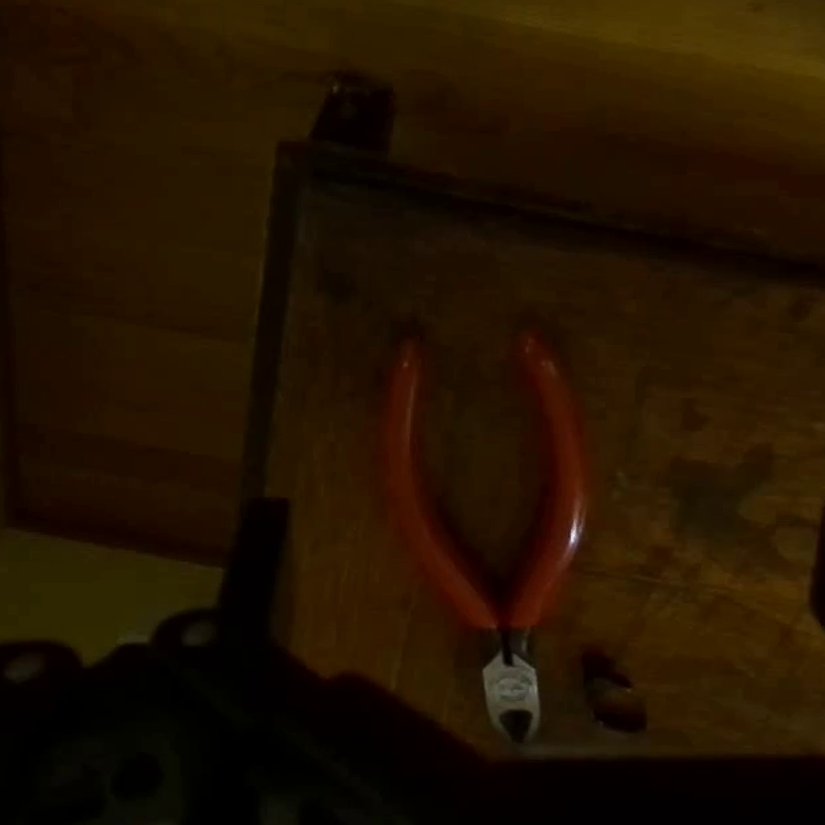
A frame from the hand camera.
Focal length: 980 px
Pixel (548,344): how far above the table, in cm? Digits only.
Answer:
0.0
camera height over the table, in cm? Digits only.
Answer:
20.4
